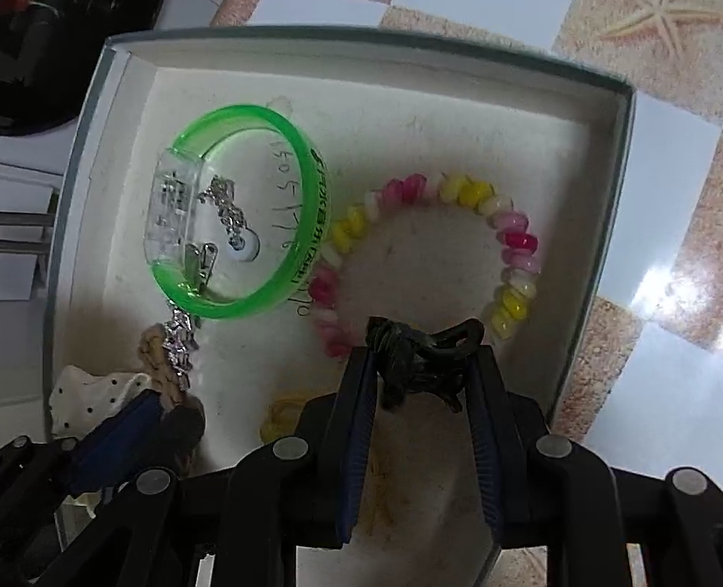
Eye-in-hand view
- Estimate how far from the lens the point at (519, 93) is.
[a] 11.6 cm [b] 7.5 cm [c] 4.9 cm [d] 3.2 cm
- a
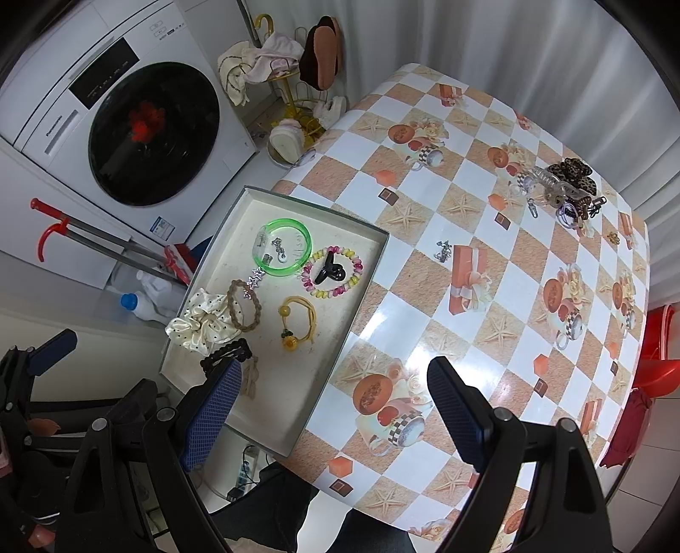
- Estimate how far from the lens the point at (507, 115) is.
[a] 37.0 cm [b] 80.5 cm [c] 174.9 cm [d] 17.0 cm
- a
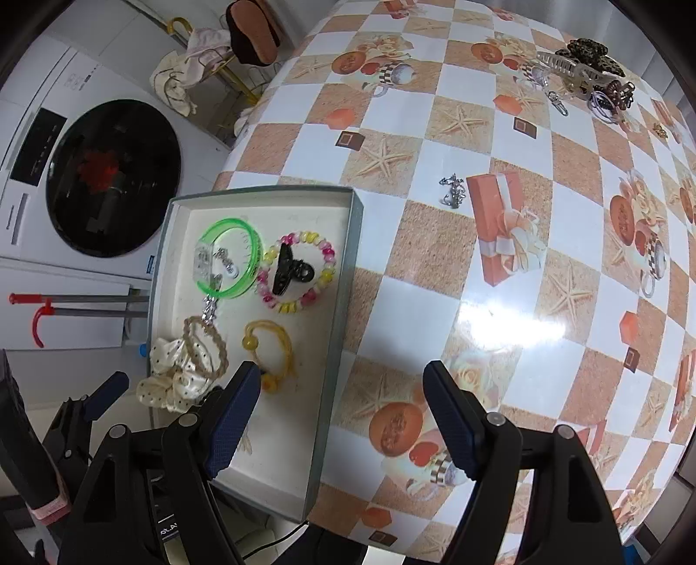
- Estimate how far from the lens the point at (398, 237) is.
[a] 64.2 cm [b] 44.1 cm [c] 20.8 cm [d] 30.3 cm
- c
